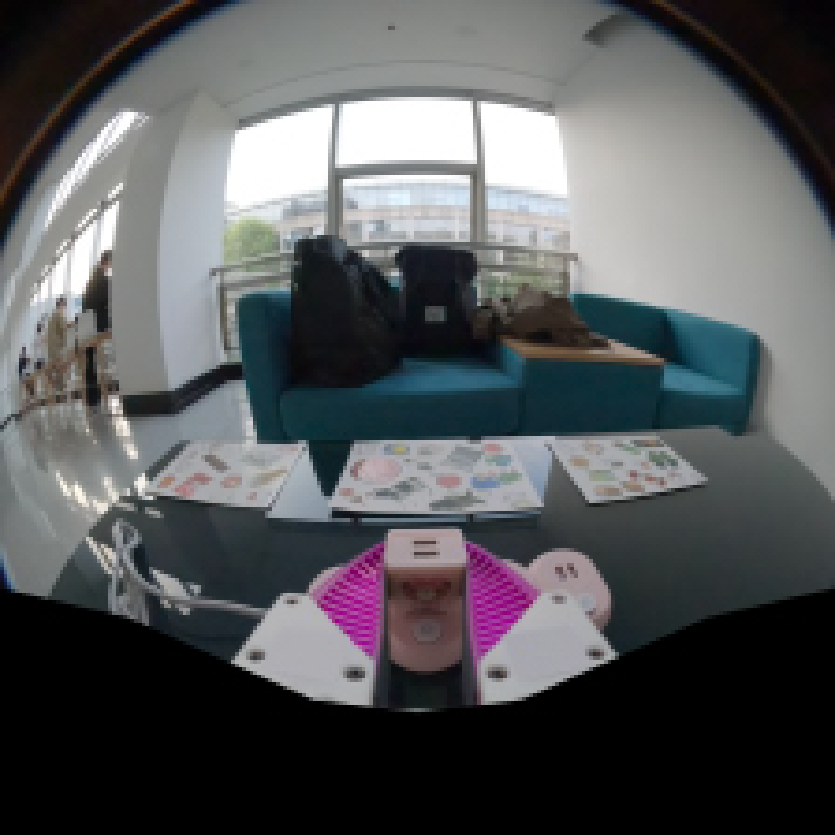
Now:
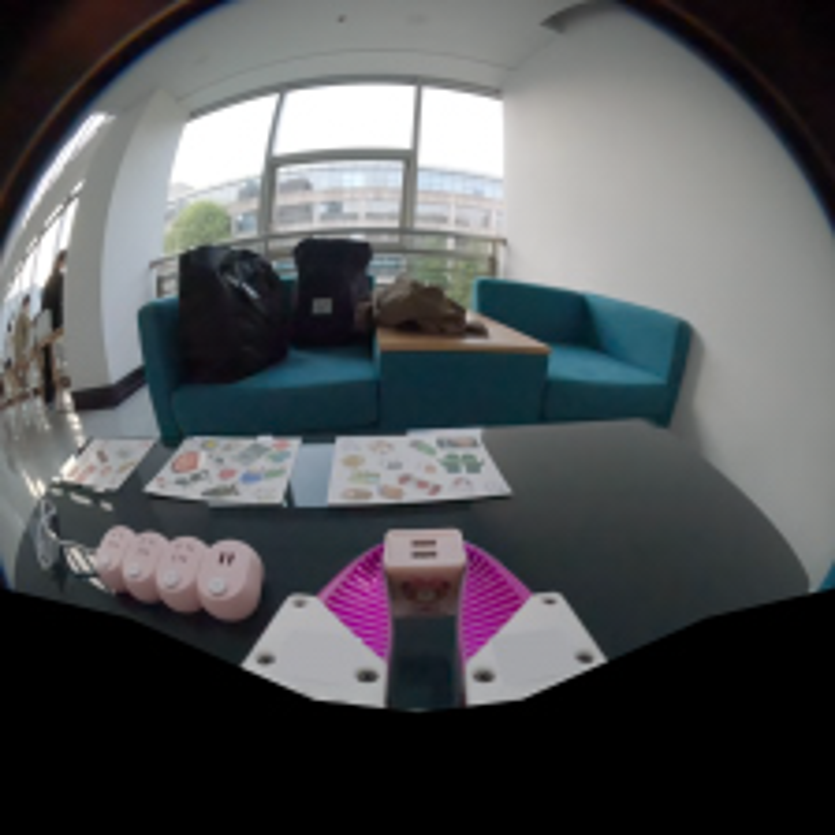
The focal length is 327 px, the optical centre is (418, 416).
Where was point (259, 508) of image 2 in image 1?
[516, 514]
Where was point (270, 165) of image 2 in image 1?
[335, 177]
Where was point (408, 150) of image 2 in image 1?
[474, 165]
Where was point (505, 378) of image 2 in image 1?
[630, 388]
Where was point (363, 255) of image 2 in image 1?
[469, 264]
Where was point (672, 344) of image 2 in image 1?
[747, 357]
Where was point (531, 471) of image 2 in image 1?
[705, 463]
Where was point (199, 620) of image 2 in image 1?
hidden
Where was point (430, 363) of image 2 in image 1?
[571, 372]
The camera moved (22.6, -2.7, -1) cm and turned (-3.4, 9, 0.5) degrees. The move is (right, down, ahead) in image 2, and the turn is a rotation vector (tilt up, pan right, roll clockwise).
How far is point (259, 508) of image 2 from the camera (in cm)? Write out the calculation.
In image 1: (516, 514)
Lens distortion: too large to triangulate
Depth by eye: about 32.4 cm
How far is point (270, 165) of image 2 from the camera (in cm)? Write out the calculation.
In image 1: (335, 177)
Lens distortion: too large to triangulate
Depth by eye: about 208.2 cm
